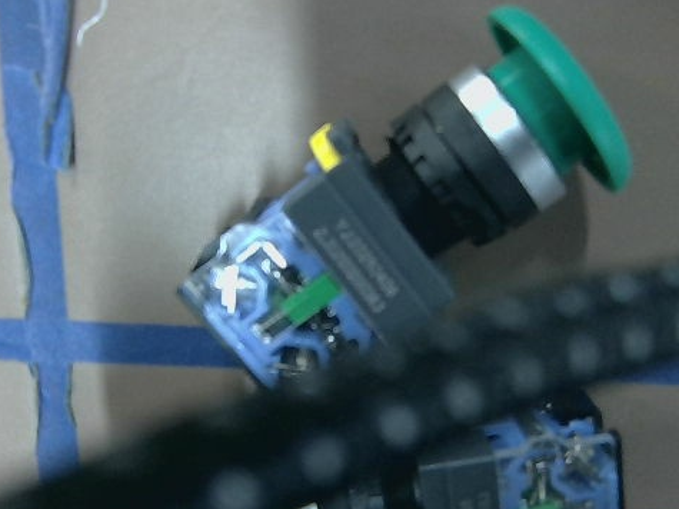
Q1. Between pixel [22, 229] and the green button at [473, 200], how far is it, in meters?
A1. Best guess: 0.106 meters.

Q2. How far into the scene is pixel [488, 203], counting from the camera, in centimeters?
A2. Depth: 11.9 centimeters.

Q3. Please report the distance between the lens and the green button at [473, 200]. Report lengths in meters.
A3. Roughly 0.119 meters.

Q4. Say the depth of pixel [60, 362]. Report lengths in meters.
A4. It's about 0.169 meters away.

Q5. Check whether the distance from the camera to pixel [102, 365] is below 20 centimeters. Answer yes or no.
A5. Yes.

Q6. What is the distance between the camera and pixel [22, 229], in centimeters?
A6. Maybe 15.9 centimeters.

